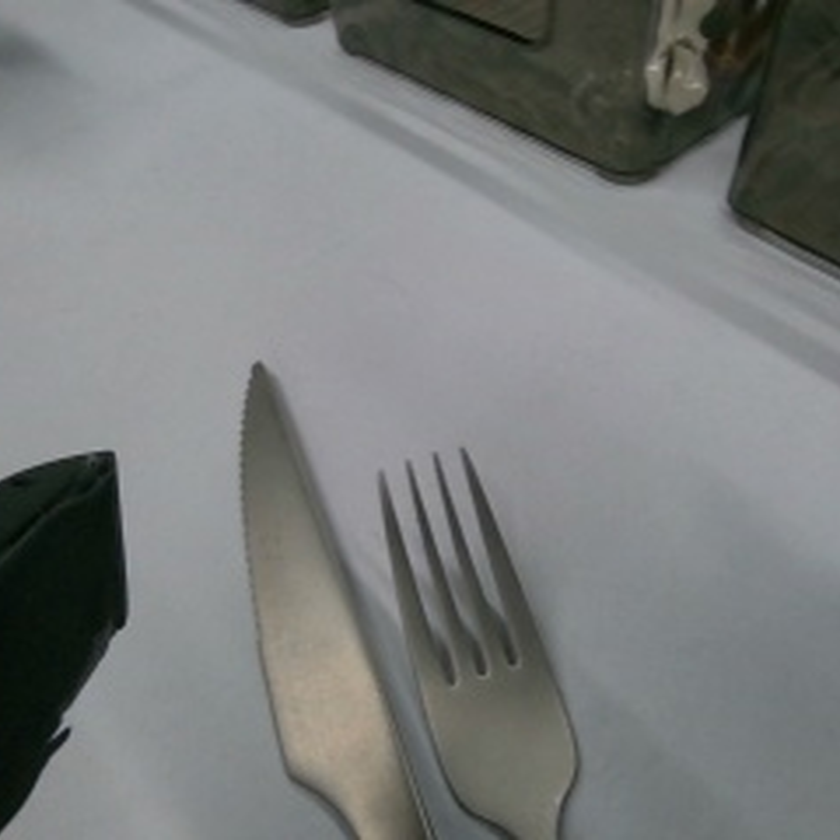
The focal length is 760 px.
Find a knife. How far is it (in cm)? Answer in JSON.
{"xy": [330, 708], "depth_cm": 13.5}
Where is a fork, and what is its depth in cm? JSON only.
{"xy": [488, 687], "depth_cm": 13.5}
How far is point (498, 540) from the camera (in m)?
0.15
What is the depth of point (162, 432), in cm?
18.3
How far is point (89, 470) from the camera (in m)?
0.08
